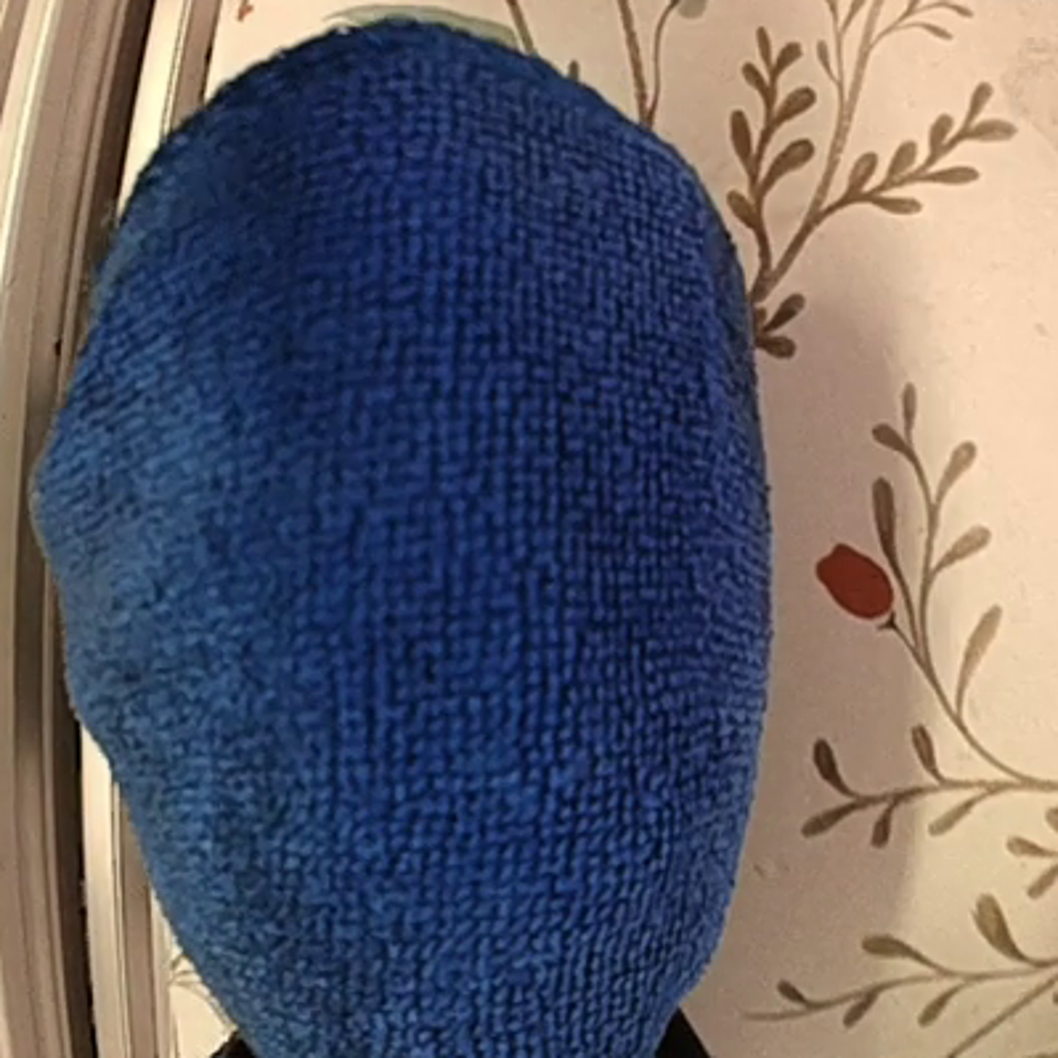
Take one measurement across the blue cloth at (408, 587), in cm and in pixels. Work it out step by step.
Physical size ≈ 5.5 cm
Endpoints: (59, 587), (767, 587)
Apparent size = 767 − 59 = 708 px
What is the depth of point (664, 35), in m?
0.11
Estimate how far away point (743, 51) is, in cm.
10.8
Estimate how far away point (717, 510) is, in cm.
6.3
